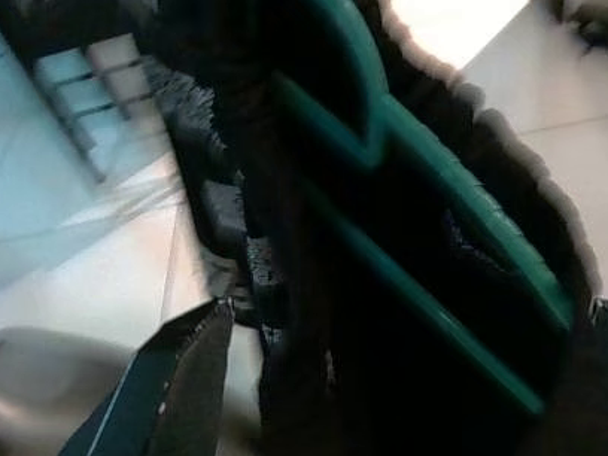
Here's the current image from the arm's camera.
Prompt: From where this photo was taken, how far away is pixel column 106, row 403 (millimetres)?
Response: Approximately 83 mm

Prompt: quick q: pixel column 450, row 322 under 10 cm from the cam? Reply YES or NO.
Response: NO

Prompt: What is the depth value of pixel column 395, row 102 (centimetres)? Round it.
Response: Approximately 13 cm

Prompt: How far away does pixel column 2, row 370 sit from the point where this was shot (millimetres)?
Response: Approximately 347 mm

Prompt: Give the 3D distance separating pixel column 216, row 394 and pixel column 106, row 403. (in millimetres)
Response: Approximately 22 mm

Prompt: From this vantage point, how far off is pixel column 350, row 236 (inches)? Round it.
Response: Approximately 6 in

